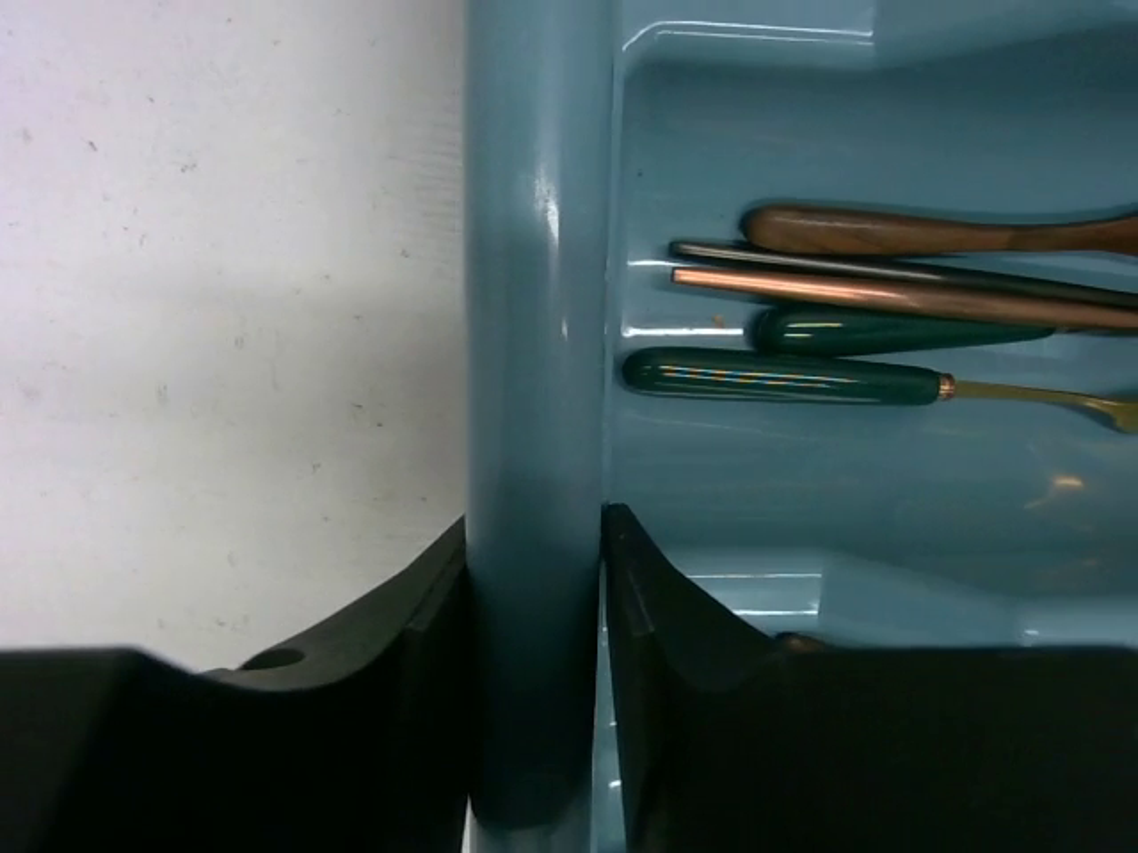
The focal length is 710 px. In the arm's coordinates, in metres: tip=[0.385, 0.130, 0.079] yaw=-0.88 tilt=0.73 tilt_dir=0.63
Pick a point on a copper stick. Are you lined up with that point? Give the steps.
Copper stick: pixel (902, 297)
Going straight down, the gripper lands at: (548, 521)
Offset right in the image ≈ 0.089 m
Offset up in the image ≈ 0.047 m
Image right, in the arm's axes = (cos(yaw), sin(yaw)) = (cos(-0.88), sin(-0.88)) = (0.637, -0.771)
Image up, in the arm's axes = (-sin(yaw), cos(yaw)) = (0.771, 0.637)
Move = offset right × image right + offset up × image up = 0.089 × (0.637, -0.771) + 0.047 × (0.771, 0.637) = (0.093, -0.039) m
Target = tip + move = (0.385, 0.130) + (0.093, -0.039) = (0.478, 0.091) m
Distance to move = √(0.093² + (-0.039)²) = 0.101 m
Lined up (within 0.02 m)? 0.101 ≥ 0.02, so no
